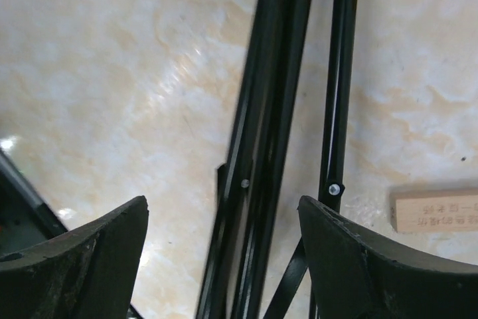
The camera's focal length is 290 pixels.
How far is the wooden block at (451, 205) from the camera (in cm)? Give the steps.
Real size: about 2.6 cm
Endpoints: (451, 191), (452, 231)
Apparent size = sqrt((452 - 451)^2 + (231 - 191)^2) = 40 px
Depth = focal length * real size / apparent size = 290 * 2.6 / 40 = 18.9 cm
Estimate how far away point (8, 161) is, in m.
0.282
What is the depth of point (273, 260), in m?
0.231
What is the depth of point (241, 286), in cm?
17.6
